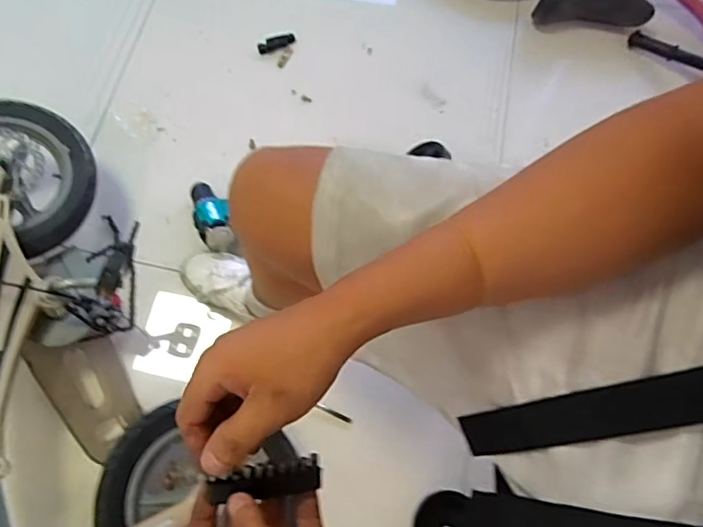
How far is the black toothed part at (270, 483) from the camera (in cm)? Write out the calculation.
Opposite edges: (205, 491), (321, 473)
Real span ~ 8.0 cm
Span in pixels = sqrt((321 - 205)**2 + (491 - 473)**2) = 117 px
Focal length ~ 560 px
Distance from the camera = focal length * real span / span in pixels = 560 * 8.0 / 117 = 38.3 cm
